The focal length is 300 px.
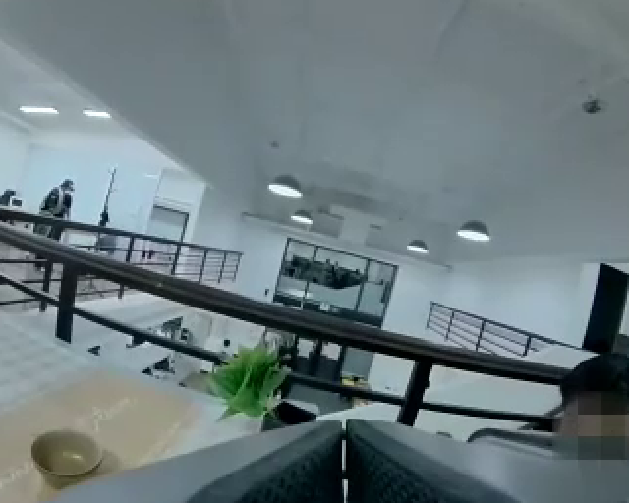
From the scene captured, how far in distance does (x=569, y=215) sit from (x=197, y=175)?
5.781 metres

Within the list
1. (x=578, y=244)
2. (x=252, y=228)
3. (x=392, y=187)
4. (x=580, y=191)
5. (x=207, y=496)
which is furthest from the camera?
(x=252, y=228)

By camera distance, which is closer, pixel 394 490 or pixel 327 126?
pixel 394 490

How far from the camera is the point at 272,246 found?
736.2 centimetres

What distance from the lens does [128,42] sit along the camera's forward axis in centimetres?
225.8

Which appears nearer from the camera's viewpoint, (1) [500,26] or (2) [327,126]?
(1) [500,26]

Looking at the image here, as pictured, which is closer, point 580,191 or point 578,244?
point 580,191

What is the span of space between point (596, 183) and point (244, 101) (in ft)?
16.136

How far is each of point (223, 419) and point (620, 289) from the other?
5396mm

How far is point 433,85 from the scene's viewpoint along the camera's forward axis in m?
3.098

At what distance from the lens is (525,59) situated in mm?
2243

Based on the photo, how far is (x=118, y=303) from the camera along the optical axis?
3375mm

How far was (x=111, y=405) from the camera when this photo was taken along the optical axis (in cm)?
57.4

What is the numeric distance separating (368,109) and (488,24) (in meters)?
1.898

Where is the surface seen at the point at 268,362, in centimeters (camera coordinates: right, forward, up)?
(-8.7, 52.4, -20.3)

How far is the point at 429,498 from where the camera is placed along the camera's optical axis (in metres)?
0.054

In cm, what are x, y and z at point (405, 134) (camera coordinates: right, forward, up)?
(127.9, 404.1, 169.6)

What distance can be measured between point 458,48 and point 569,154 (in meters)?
1.847

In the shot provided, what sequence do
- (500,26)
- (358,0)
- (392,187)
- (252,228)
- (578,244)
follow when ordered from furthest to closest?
(252,228) → (392,187) → (578,244) → (358,0) → (500,26)

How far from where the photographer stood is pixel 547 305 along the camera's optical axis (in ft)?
13.100

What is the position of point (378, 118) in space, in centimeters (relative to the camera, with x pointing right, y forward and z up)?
(86.1, 395.4, 186.3)

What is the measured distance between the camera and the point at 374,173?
527.6 centimetres

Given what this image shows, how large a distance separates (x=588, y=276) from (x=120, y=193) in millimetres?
7799
